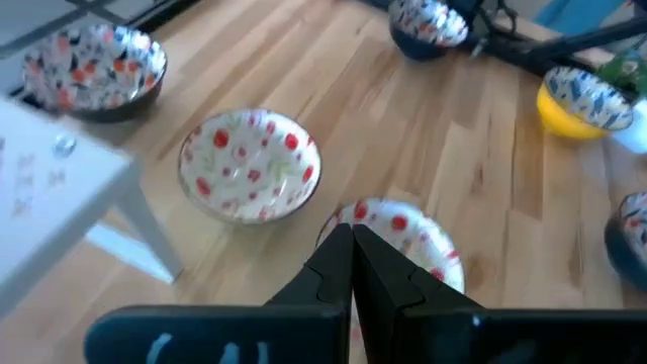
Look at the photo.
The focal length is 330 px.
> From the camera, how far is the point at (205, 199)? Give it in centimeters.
Around 27.9 cm.
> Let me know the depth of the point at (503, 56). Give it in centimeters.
The camera is 55.3 cm from the point at (503, 56).
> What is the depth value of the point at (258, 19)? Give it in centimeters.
Its depth is about 49.3 cm.
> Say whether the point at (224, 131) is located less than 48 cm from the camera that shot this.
yep
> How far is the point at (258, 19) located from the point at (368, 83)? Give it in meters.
About 0.198 m, straight-line.
